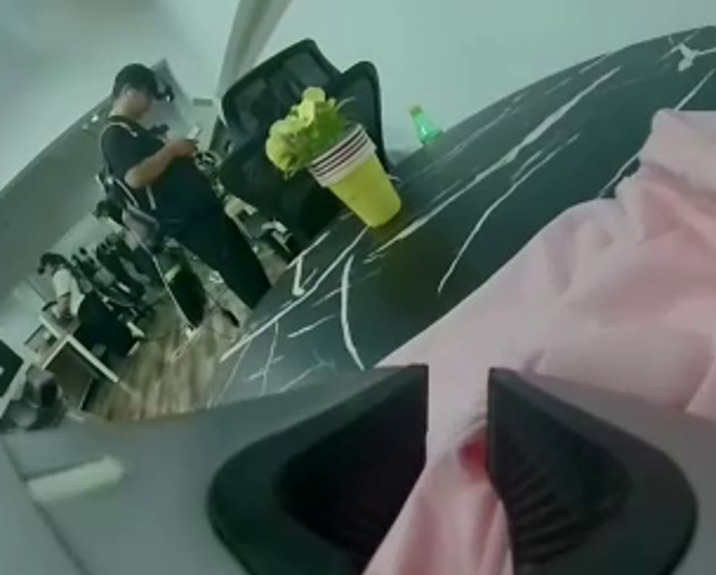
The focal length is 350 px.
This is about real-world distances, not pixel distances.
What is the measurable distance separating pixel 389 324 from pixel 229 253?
1.628 metres

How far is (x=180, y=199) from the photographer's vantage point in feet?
5.342

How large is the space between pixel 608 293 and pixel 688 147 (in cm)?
7.4

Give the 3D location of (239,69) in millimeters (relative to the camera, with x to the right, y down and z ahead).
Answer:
(-1074, -1700, 2618)

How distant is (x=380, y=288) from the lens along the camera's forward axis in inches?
12.40

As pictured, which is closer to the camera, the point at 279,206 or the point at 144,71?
the point at 279,206

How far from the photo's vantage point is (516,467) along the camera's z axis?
97 mm

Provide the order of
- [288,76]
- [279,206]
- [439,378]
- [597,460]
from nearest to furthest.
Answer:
[597,460] → [439,378] → [288,76] → [279,206]

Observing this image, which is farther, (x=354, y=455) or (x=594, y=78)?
(x=594, y=78)

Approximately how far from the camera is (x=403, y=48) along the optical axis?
3.449 feet

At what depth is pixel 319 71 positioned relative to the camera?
33.82 inches

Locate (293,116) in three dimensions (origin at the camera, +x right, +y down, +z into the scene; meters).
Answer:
(-0.080, -0.186, 0.377)

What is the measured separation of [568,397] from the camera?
8.1cm

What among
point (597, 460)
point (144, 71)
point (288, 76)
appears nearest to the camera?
point (597, 460)

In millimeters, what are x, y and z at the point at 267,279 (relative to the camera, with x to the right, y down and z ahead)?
(-470, -35, 1920)

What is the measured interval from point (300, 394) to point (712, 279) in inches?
5.35

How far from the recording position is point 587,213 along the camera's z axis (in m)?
0.182

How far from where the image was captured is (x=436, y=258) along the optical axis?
28.9 cm

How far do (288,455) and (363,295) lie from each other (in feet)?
0.845

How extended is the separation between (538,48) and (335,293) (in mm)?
798

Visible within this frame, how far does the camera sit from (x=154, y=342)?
3.919 metres

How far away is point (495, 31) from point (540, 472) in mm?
1000

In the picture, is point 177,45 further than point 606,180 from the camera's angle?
Yes
